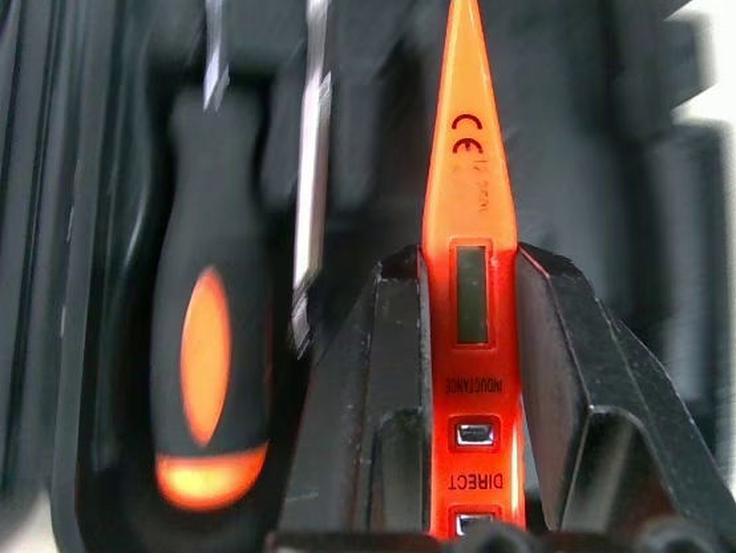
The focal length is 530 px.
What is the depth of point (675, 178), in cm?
12.6
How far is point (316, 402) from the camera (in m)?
0.062
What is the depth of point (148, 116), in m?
0.109
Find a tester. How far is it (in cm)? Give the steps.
Pixel: (468, 249)
Opposite edges: (422, 231), (515, 229)
Size in the image = √((515 - 422)² + (231 - 229)²) = 93 px
Real size ≈ 1.6 cm
Distance from the camera = focal length × real size / size in the image = 530 × 1.6 / 93 = 9.1 cm
